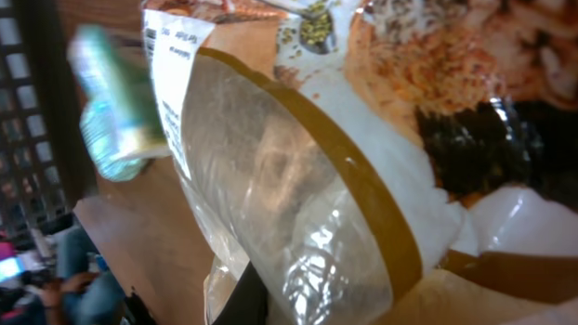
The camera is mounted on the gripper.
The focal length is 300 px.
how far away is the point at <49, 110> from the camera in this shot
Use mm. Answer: The z-distance from the camera to the point at <49, 110> is 377 millimetres.
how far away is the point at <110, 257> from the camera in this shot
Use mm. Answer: The z-distance from the camera to the point at <110, 257> is 555 millimetres.
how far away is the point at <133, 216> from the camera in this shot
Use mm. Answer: The z-distance from the camera to the point at <133, 216> is 369 millimetres.
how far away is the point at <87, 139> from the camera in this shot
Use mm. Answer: The z-distance from the camera to the point at <87, 139> is 266 millimetres.
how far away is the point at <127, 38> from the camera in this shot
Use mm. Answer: The z-distance from the camera to the point at <127, 38> is 241 millimetres.
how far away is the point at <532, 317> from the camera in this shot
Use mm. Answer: The z-distance from the camera to the point at <532, 317> is 94 millimetres.
